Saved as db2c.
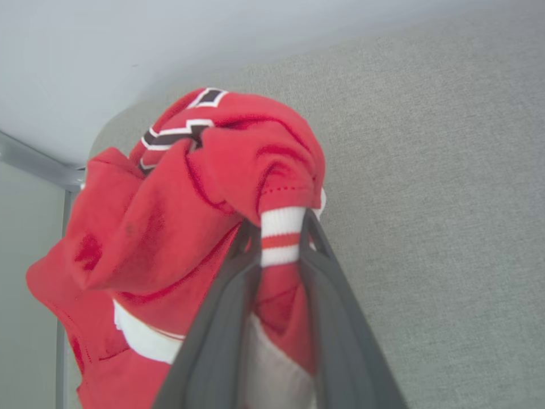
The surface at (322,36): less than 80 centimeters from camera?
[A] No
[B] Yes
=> [B]
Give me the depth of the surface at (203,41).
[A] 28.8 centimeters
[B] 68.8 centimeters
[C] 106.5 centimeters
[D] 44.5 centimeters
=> [D]
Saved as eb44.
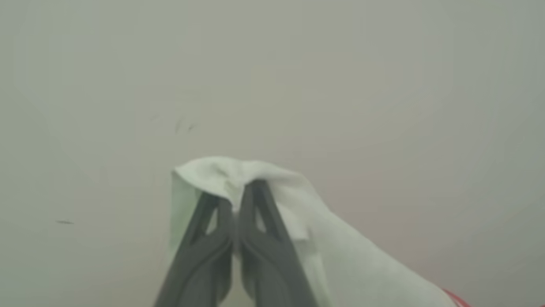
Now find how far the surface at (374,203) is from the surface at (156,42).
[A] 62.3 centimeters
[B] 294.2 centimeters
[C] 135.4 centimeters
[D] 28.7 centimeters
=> [D]
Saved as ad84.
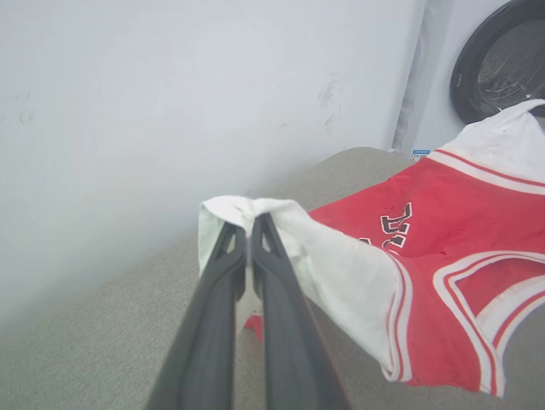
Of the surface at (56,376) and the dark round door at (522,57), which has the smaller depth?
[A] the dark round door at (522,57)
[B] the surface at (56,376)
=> [B]
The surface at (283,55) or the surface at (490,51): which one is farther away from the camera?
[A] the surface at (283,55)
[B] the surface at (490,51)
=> [B]
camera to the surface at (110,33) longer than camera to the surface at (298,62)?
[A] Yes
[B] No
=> [B]
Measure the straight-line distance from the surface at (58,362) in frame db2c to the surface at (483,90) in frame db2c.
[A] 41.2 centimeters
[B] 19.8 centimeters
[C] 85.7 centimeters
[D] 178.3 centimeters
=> [C]
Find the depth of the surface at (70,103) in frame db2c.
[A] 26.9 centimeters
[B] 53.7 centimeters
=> [B]
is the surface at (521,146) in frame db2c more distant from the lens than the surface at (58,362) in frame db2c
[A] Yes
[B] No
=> [B]
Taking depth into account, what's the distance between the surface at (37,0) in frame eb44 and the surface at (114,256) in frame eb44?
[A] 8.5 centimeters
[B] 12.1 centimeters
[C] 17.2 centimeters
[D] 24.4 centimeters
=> [D]
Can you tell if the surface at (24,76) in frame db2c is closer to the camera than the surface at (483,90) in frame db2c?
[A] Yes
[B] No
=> [B]
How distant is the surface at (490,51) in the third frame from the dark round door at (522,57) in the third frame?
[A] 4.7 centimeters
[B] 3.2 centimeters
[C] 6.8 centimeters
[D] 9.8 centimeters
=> [D]
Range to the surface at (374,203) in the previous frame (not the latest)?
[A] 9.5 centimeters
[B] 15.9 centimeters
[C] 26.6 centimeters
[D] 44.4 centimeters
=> [D]
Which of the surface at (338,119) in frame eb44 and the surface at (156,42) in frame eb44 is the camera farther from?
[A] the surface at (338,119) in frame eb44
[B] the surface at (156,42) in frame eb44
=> [A]
